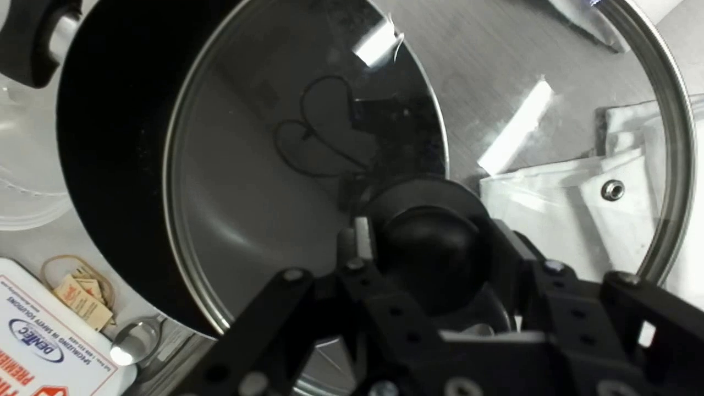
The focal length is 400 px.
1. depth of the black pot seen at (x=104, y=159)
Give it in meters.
0.294 m
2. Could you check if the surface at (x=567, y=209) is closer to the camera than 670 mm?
yep
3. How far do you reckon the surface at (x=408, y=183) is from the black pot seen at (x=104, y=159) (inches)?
9.5 in
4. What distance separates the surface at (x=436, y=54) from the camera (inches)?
11.7 in
